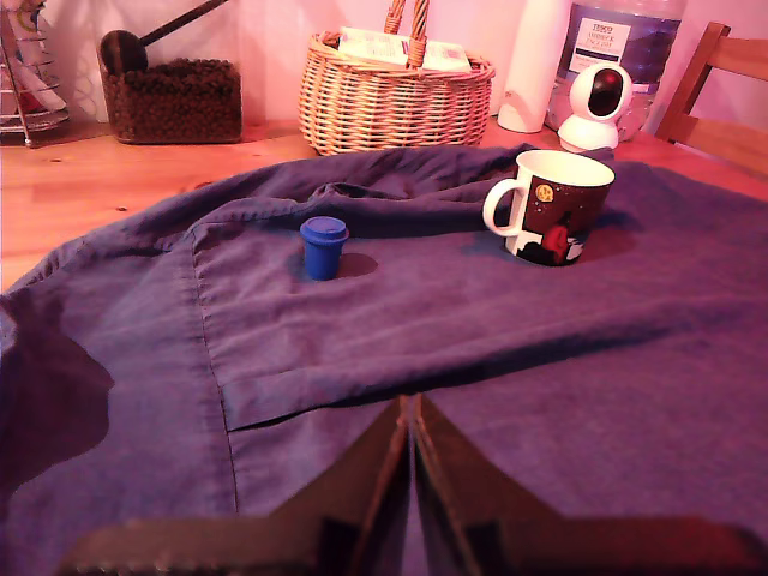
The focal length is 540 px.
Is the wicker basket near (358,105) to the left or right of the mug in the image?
Left.

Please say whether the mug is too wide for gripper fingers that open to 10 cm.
No.

